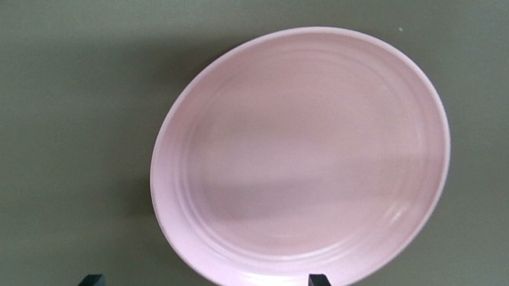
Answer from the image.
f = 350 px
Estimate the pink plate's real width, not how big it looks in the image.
19 centimeters

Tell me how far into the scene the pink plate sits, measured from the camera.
25 centimeters

